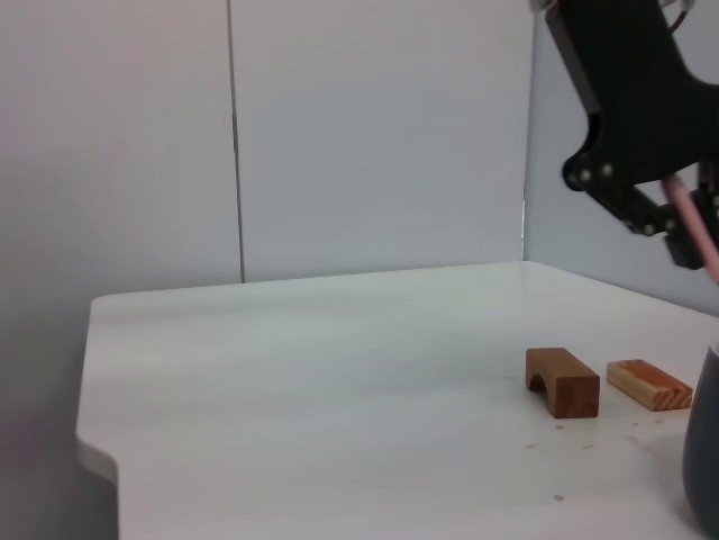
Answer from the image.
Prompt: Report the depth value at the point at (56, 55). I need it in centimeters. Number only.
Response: 74

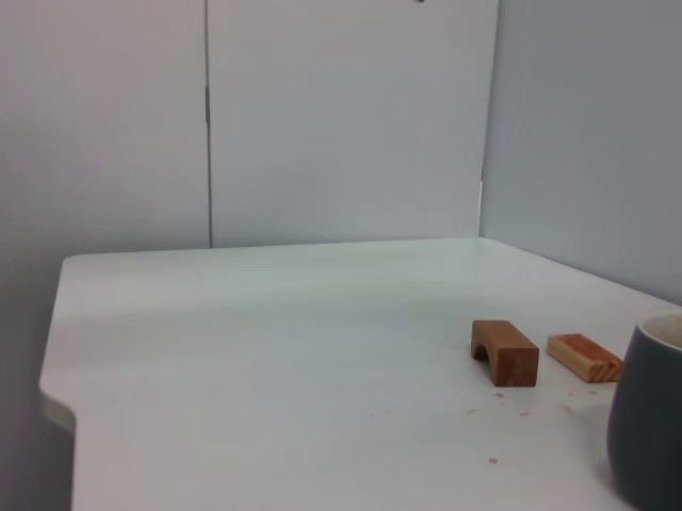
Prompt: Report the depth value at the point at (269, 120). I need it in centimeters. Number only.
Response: 84

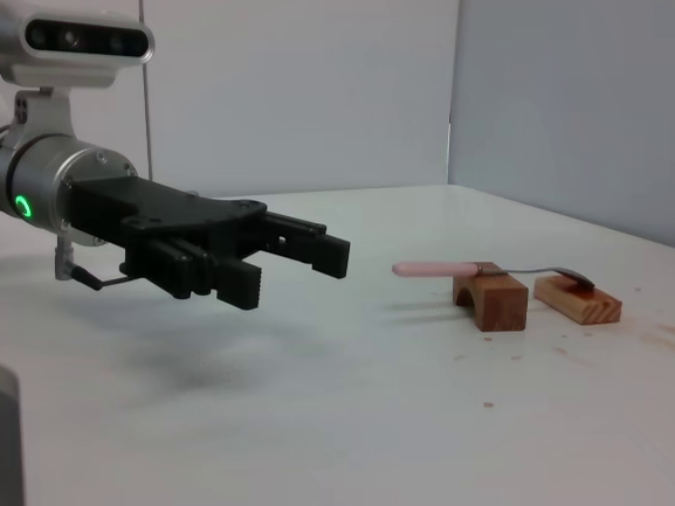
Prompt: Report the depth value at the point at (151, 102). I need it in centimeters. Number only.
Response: 81

